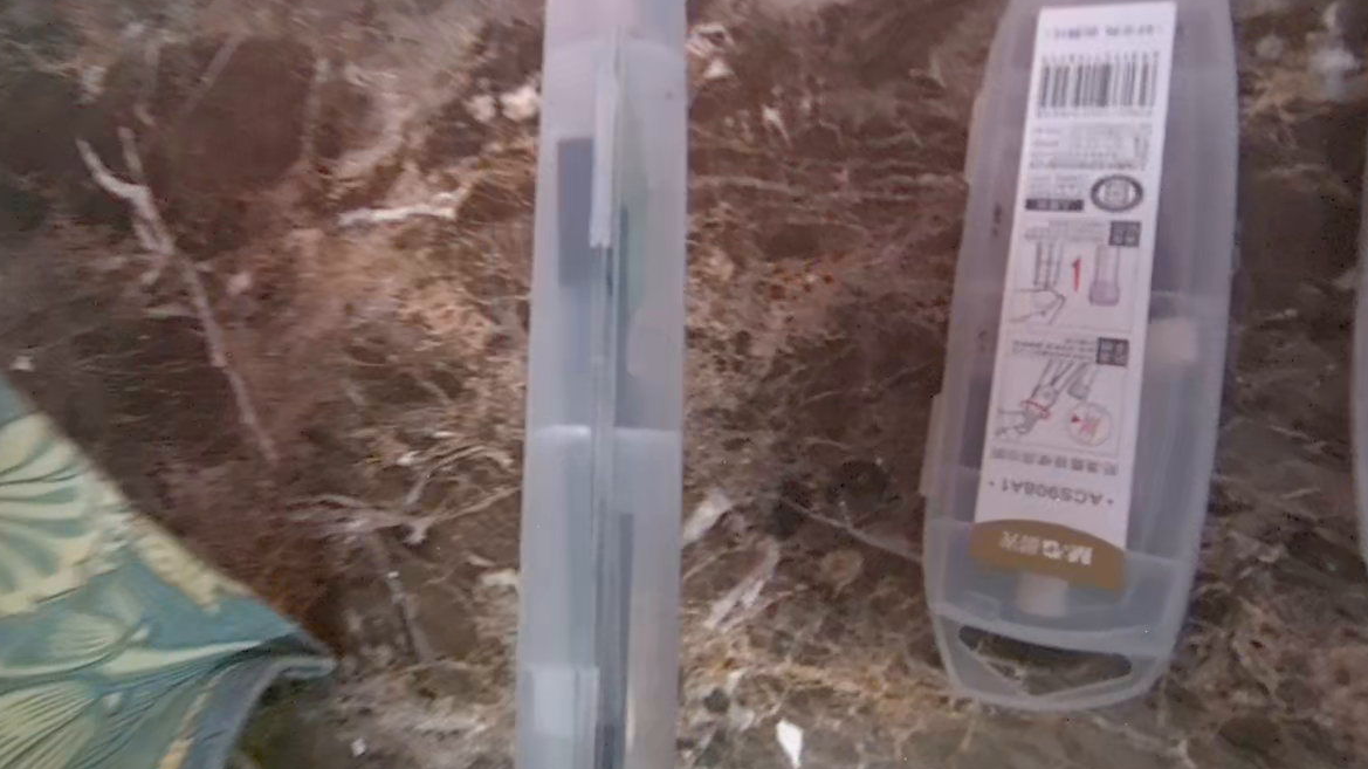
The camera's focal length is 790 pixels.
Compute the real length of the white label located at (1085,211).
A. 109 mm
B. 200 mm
A

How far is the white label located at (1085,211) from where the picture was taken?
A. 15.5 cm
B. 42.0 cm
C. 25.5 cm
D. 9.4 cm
A

